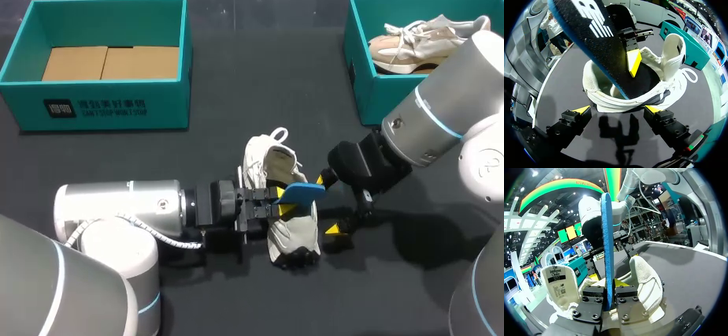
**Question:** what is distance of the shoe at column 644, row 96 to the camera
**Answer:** 100 millimeters

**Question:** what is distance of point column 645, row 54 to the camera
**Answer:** 127 millimeters

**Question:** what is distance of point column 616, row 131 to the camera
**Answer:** 147 millimeters

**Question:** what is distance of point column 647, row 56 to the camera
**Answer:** 129 millimeters

